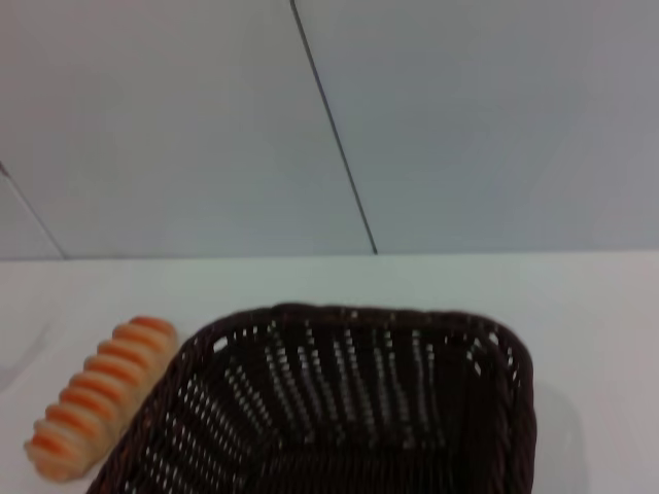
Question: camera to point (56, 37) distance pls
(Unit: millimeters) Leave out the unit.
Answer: 511

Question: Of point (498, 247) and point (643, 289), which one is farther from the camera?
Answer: point (498, 247)

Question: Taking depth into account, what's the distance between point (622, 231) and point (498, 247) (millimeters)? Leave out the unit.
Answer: 92

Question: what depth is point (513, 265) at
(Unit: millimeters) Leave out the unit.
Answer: 499

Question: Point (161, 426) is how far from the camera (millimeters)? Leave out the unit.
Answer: 333

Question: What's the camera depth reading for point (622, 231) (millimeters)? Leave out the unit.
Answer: 465

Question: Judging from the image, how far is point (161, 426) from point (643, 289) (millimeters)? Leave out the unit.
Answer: 331

